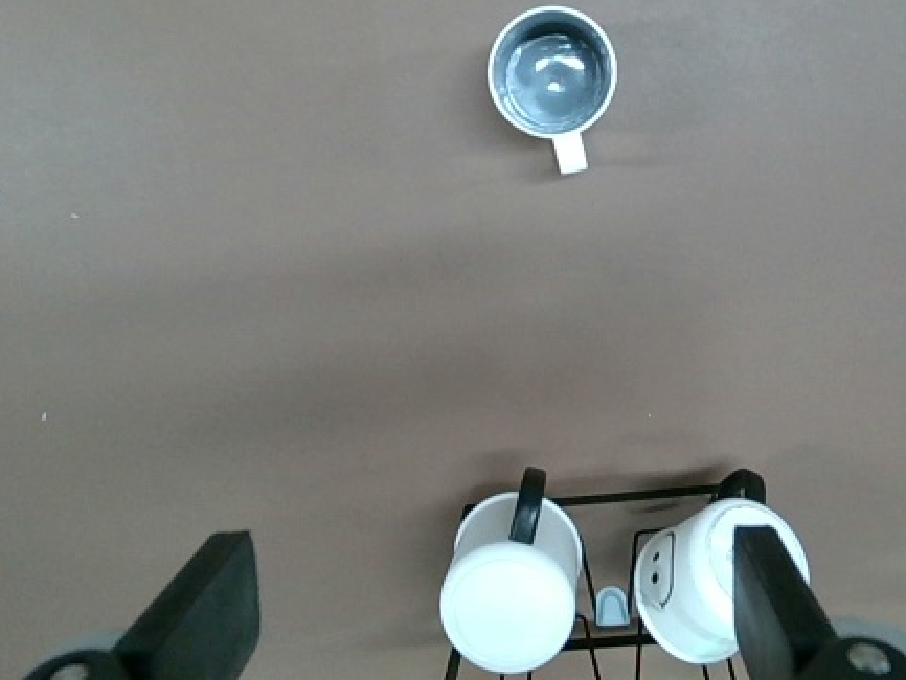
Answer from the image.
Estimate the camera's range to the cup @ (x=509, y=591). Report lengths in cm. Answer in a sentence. Seen from the camera, the cup @ (x=509, y=591) lies at a depth of 50.1 centimetres.
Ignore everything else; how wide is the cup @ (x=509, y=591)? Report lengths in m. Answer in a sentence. The true width of the cup @ (x=509, y=591) is 0.081 metres.
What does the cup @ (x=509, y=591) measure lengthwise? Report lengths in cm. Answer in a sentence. The longest side of the cup @ (x=509, y=591) is approximately 12.3 centimetres.
